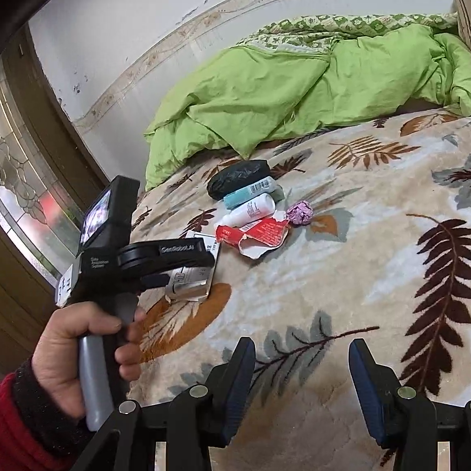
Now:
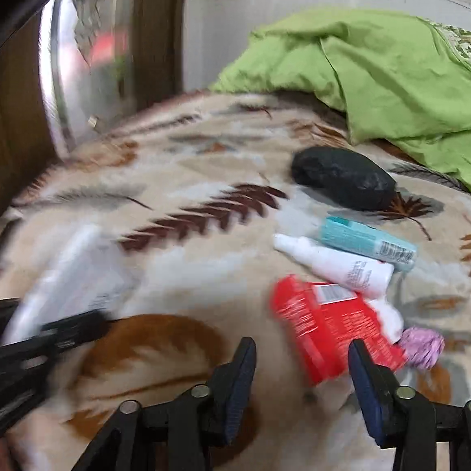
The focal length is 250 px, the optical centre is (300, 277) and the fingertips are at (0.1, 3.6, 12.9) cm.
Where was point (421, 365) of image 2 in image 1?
[302, 220]
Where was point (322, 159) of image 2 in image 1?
[219, 178]
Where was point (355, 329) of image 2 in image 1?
[262, 229]
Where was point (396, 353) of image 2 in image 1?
[284, 223]
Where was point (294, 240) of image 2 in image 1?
[221, 220]
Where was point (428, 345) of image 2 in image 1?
[298, 208]
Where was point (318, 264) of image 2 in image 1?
[235, 219]
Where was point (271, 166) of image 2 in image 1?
[202, 203]
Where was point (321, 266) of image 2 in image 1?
[236, 219]
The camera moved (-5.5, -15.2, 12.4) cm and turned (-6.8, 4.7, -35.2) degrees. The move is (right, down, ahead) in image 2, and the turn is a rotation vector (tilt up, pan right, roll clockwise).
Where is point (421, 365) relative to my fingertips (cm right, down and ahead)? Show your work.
Same point in image 1: (302, 220)
Lens distortion: too large to triangulate
Estimated depth: about 15.2 cm
Right of the camera: about 8.4 cm
Down from the camera: about 6.1 cm
Offset = (right, down, depth) - fingertips = (8.4, 6.1, 15.2) - (0.1, 3.6, 12.9) = (8.3, 2.5, 2.3) cm
Between the fingers? no
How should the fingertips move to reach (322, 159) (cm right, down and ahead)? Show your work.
Same point in image 1: (219, 178)
Lens distortion: too large to triangulate
Estimated depth: about 23.5 cm
Right of the camera: about 2.2 cm
Down from the camera: about -12.1 cm
Offset = (right, down, depth) - fingertips = (2.2, -12.1, 23.5) - (0.1, 3.6, 12.9) = (2.1, -15.7, 10.6) cm
Between the fingers? no
